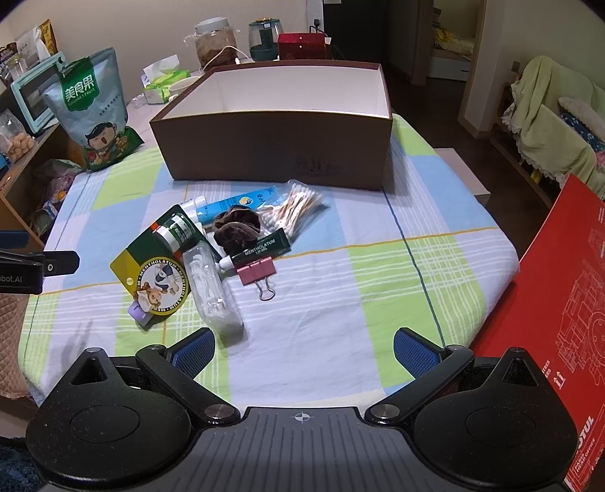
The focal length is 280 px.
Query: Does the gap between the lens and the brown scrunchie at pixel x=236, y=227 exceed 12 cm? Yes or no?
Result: Yes
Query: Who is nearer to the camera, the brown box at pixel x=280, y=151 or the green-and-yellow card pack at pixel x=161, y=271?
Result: The nearer one is the green-and-yellow card pack.
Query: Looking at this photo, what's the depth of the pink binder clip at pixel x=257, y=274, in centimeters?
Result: It's 31.3 cm away.
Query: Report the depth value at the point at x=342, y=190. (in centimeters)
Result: It's about 38.9 cm away.
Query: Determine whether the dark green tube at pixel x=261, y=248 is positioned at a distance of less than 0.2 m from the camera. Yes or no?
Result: No
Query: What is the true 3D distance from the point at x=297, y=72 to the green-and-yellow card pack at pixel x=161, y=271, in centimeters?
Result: 44.2 cm
